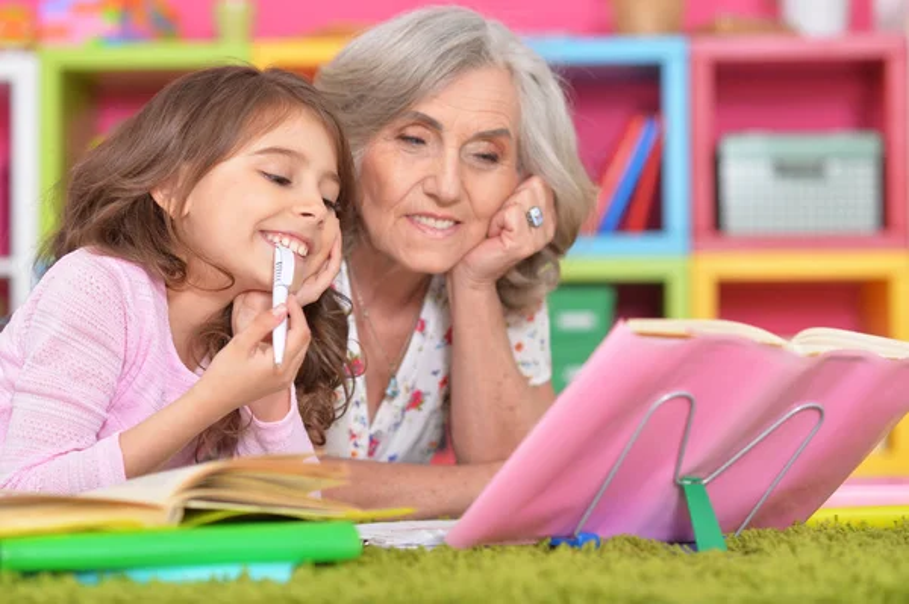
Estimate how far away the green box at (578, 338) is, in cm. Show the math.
Endpoints: (557, 287), (561, 391)
Physical span ~ 24.7 cm
Apparent span = sqrt((561 - 557)**2 + (391 - 287)**2) = 104 px
Focal length ~ 1210 px
Depth = focal length * physical span / apparent span = 1210 * 24.7 / 104 = 287.4 cm
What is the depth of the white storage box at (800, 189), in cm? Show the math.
Endpoints: (717, 183), (883, 183)
Physical span ~ 39.6 cm
Apparent span = 883 - 717 = 166 px
Depth = focal length * physical span / apparent span = 1210 * 39.6 / 166 = 288.7 cm
